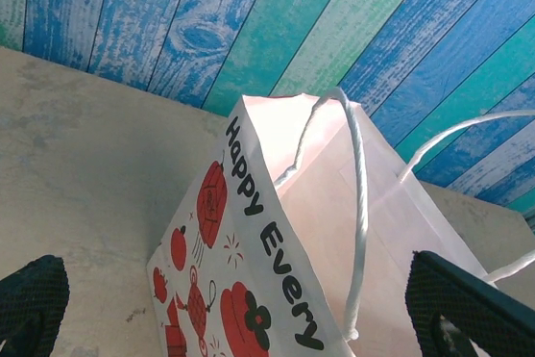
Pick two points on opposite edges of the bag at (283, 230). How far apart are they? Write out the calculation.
Physical size ~ 22.9 cm
Edge pixels: (166, 230), (454, 230)
Size in pixels = 454 - 166 = 288 px
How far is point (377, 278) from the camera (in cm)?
28.3
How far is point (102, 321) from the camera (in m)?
0.358
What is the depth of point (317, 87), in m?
0.624
